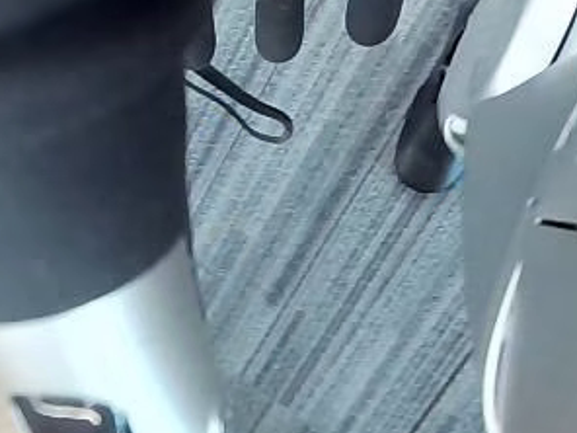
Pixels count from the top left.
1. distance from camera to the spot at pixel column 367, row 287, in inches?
Its depth is about 24.4 in.
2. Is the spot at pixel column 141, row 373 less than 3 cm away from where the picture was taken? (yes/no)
No.
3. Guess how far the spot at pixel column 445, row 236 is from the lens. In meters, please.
Maybe 0.599 m.
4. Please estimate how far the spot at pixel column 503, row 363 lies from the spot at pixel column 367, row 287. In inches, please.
Close to 18.0 in.
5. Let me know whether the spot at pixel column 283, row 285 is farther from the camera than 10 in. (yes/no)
Yes.
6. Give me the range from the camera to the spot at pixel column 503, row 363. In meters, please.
Somewhere near 0.165 m.
